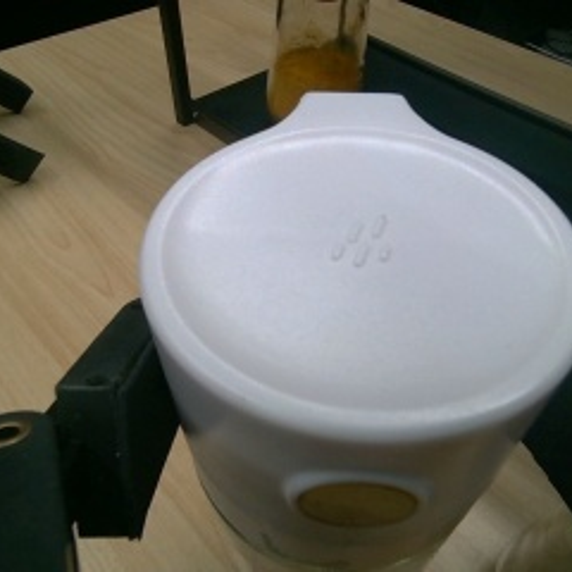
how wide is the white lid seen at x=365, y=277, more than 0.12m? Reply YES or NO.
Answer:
NO.
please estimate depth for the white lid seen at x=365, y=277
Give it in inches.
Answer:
3in.
